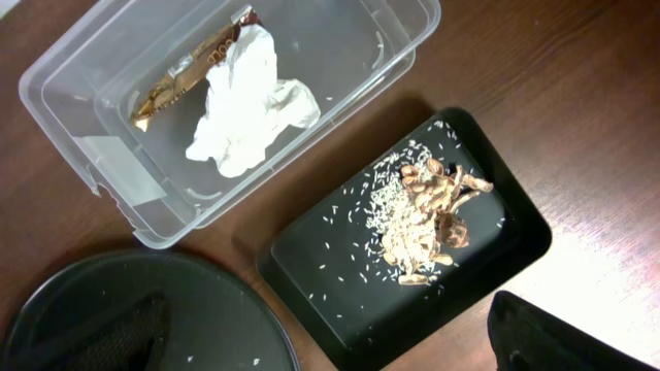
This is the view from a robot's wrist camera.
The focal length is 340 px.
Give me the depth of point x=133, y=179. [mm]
approximately 321 mm

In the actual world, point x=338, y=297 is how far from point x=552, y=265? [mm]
approximately 249 mm

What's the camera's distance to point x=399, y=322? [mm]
approximately 390 mm

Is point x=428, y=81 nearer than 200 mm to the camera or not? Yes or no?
no

